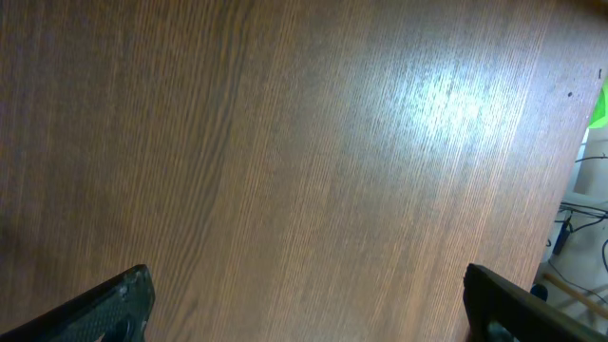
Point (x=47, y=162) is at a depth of 9.6 in.
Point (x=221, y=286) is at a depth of 11.4 in.
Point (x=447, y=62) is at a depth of 11.7 in.
